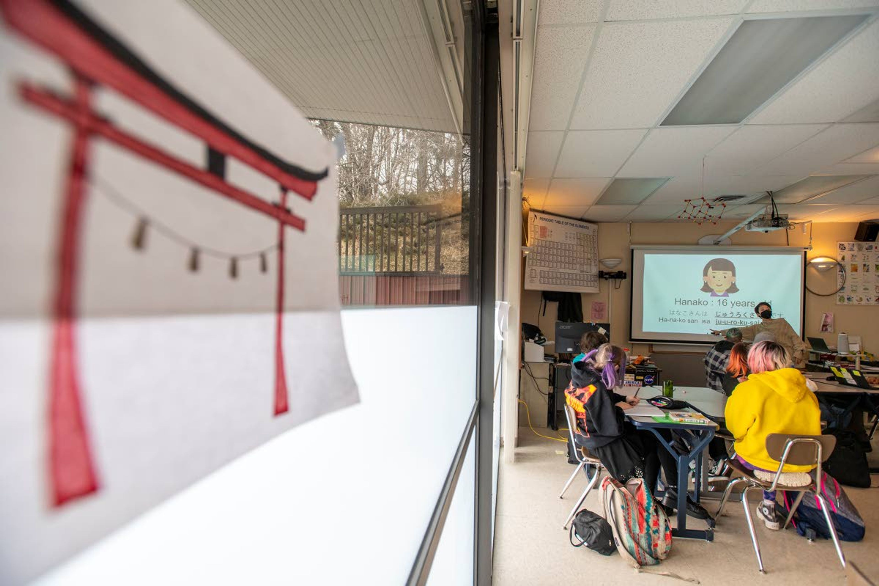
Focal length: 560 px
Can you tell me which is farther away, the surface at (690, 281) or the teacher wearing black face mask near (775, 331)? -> The surface at (690, 281)
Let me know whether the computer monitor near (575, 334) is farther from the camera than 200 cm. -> Yep
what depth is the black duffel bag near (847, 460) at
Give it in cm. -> 350.7 cm
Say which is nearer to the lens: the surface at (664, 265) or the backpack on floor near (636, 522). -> The backpack on floor near (636, 522)
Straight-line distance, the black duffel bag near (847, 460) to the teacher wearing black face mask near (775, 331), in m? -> 1.467 m
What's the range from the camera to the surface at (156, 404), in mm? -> 892 mm
